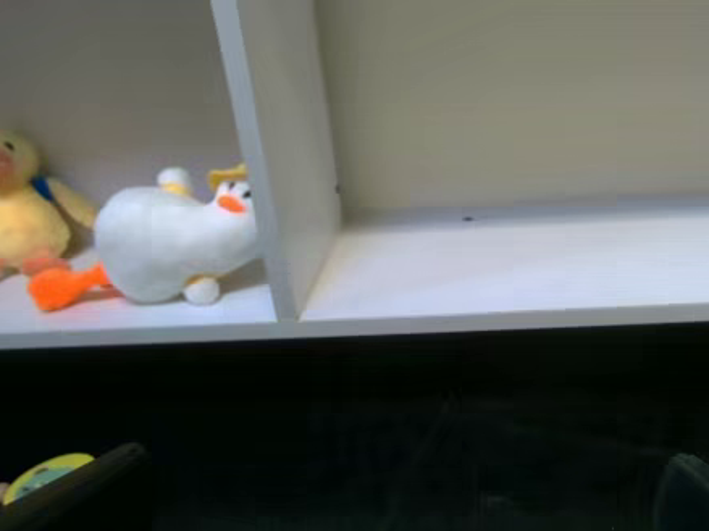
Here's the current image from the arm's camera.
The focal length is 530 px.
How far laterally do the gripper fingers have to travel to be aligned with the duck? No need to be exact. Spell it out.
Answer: thirty-two centimetres to the left
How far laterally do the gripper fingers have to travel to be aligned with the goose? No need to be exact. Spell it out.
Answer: fifteen centimetres to the left
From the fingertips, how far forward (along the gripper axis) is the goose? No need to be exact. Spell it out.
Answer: twenty-three centimetres
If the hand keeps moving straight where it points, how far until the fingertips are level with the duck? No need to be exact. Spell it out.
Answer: thirty-one centimetres
